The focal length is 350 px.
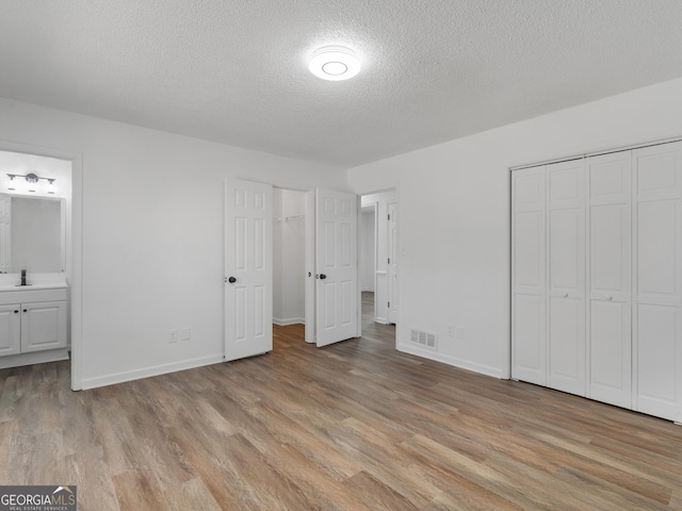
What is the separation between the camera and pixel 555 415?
2.73 metres

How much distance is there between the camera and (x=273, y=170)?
4531mm

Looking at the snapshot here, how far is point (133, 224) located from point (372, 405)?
288 cm

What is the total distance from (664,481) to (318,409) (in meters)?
2.19

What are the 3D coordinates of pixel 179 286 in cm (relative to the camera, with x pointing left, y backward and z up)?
(175, -378, -34)

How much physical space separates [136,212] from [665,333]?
4.72 meters

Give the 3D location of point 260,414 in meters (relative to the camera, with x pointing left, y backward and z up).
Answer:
(0.63, -2.74, -1.26)

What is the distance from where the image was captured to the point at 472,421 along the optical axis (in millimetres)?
2654

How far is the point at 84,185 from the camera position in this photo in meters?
3.23

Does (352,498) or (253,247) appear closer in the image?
(352,498)

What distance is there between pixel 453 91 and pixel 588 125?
4.10 feet

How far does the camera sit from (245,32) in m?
2.02

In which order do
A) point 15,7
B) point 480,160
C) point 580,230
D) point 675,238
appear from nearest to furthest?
point 15,7 < point 675,238 < point 580,230 < point 480,160

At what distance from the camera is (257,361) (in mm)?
4098

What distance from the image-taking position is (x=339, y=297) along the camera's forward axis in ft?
16.4

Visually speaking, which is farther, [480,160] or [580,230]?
[480,160]

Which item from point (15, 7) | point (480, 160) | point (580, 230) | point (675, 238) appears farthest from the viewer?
point (480, 160)

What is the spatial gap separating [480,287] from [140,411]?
3367 mm

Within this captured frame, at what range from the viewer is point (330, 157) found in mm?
4672

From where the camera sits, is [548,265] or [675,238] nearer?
[675,238]

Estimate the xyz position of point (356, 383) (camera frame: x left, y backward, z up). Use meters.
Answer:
(-0.15, -3.40, -1.25)

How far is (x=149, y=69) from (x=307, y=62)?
43.6 inches

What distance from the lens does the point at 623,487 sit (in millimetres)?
1908
